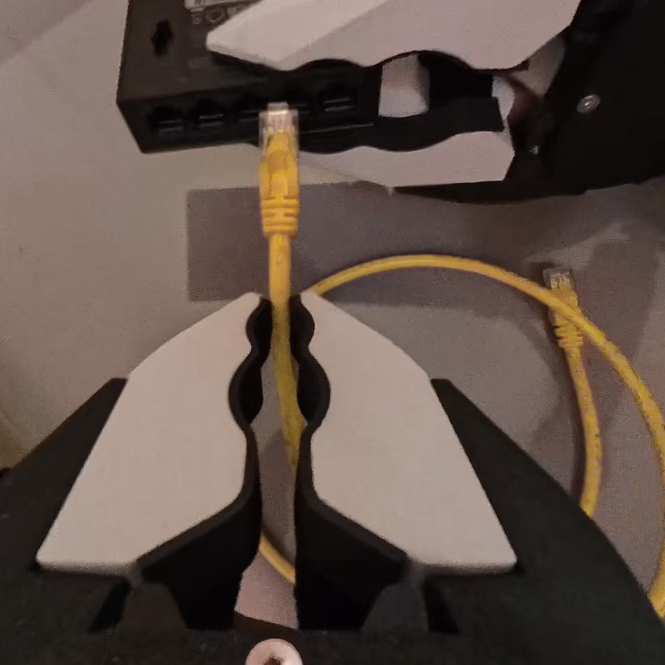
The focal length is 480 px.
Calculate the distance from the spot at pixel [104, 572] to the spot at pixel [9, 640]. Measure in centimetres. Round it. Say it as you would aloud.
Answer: one centimetre
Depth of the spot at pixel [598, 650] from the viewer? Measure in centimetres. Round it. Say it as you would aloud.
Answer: six centimetres
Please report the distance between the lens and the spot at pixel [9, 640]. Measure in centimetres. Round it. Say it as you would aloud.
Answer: five centimetres
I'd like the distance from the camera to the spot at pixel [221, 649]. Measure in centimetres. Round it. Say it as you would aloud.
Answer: five centimetres
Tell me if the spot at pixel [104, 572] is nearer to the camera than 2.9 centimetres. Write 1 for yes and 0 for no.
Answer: 0
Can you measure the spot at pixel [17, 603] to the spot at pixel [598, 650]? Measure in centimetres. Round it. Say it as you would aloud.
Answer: seven centimetres
